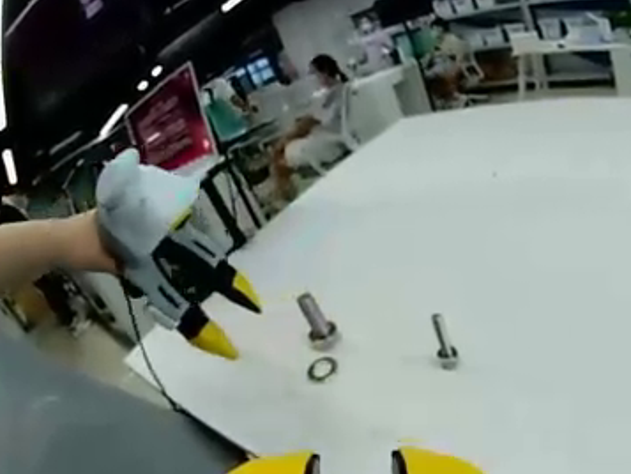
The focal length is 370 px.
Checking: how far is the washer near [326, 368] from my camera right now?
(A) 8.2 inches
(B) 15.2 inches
B

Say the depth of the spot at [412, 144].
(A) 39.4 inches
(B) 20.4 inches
A

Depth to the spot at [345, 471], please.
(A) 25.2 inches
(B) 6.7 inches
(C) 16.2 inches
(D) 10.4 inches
D

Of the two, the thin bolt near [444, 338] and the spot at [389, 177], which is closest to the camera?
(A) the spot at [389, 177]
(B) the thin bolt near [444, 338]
B

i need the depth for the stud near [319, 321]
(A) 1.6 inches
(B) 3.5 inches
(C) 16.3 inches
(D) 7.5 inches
C

